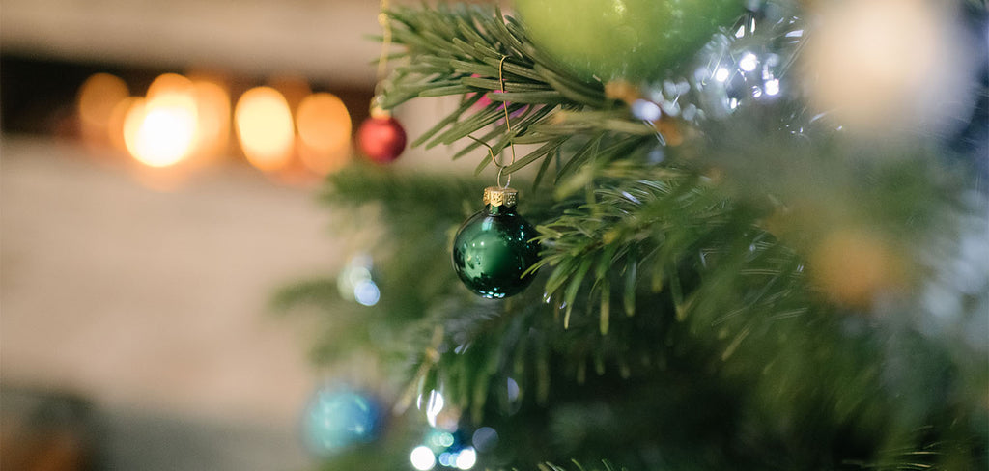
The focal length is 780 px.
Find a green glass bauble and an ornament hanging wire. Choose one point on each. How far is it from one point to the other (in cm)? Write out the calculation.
Green glass bauble: at (495, 248), depth: about 24.6 cm
Ornament hanging wire: at (507, 126), depth: about 26.4 cm
Gap across the image: about 4.1 cm
Depth gap = 26.4 - 24.6 = 1.8 cm
Straight-line distance = sqrt(gap across the image^2 + depth gap^2) = sqrt(4.1^2 + 1.8^2) = 4.5 cm
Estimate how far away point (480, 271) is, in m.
0.249
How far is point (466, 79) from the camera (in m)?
0.256
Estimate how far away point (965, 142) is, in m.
0.250
